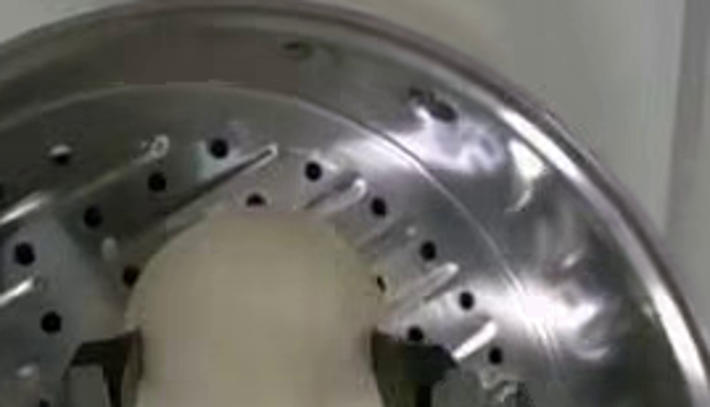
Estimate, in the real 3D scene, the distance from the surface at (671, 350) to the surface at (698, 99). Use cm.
33.2
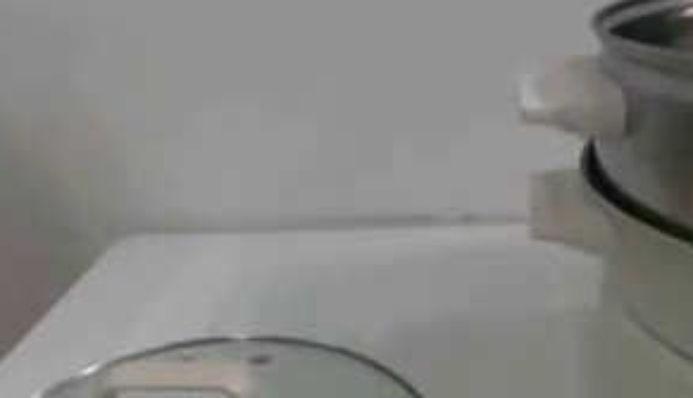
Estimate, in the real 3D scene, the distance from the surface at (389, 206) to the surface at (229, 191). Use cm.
15.1
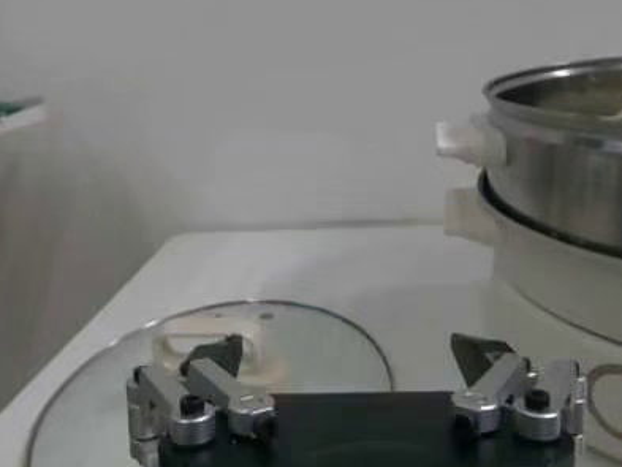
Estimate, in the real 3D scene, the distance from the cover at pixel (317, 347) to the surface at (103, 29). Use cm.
50.6
